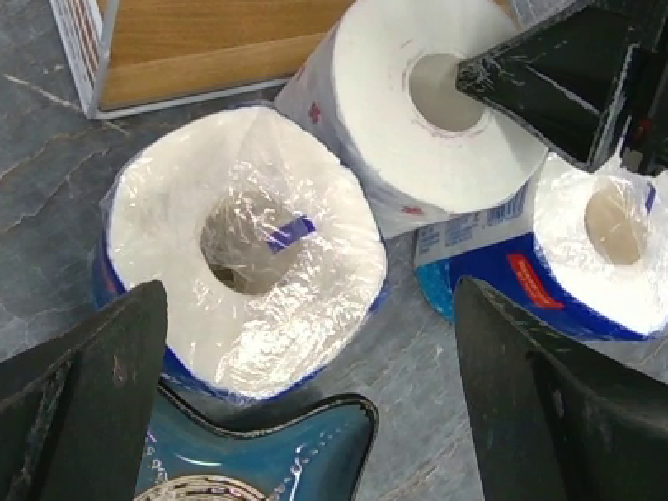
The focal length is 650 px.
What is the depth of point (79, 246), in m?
0.324
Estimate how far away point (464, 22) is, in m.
0.299
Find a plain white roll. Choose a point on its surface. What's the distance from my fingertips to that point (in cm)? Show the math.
Where the fingertips would meet: pixel (308, 294), depth: about 14.9 cm
Plain white roll: pixel (432, 157), depth: about 27.7 cm
Forward = object depth - fingertip depth = 27.7 - 14.9 = 12.8 cm
Right of the fingertips: about 5.2 cm
Down from the fingertips: about -4.3 cm
Total distance = sqrt(forward^2 + right^2 + down^2) = sqrt(12.8^2 + 5.2^2 + (-4.3)^2) = 14.5 cm
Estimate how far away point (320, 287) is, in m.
0.247
